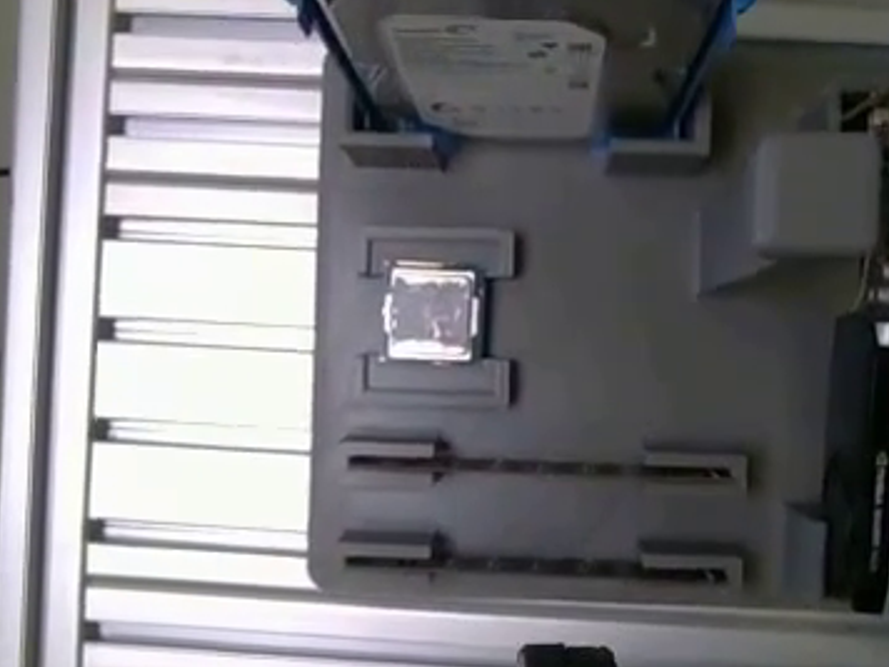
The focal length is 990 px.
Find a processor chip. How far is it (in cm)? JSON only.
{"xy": [433, 301], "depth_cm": 35.7}
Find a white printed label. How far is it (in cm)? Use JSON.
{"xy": [515, 81], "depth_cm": 29.4}
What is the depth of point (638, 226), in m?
0.365
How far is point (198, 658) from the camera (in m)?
0.381
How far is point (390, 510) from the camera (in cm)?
36.9
